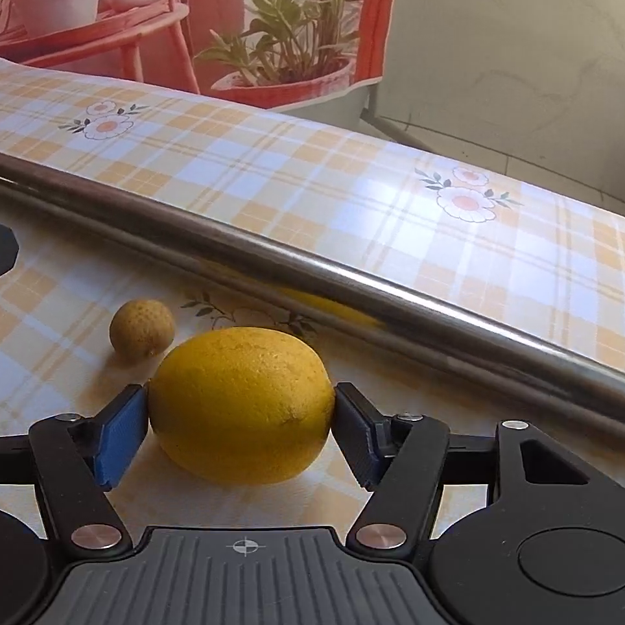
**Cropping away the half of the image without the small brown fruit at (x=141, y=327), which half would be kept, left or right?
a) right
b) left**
b

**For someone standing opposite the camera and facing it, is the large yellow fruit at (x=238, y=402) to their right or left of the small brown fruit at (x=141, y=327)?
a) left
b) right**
a

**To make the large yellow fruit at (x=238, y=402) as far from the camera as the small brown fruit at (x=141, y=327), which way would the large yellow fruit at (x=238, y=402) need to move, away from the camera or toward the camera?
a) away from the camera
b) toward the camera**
a

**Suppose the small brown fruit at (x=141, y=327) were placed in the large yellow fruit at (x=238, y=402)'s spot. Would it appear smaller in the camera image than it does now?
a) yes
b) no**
b

